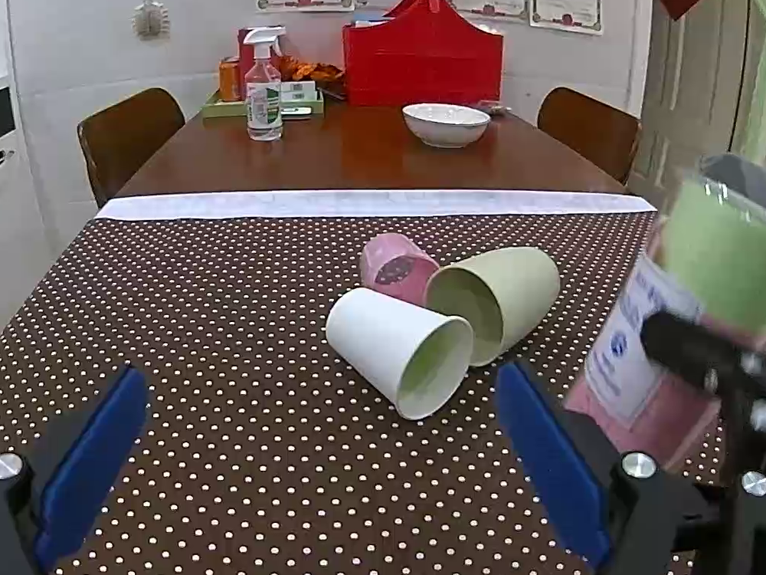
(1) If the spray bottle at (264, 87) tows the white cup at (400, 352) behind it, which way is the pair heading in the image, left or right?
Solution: Left.
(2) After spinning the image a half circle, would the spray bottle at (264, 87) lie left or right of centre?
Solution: Right.
